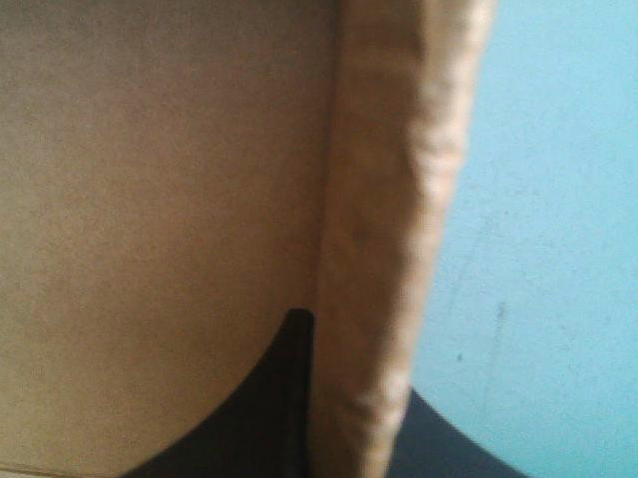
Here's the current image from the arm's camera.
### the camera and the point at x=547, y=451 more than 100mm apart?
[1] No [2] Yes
2

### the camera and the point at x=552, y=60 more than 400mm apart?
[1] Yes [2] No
2

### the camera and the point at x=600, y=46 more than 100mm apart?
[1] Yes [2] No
1

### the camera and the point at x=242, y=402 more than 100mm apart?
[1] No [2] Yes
1

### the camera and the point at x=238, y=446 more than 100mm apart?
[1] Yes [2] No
2

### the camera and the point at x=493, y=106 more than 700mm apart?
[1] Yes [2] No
2

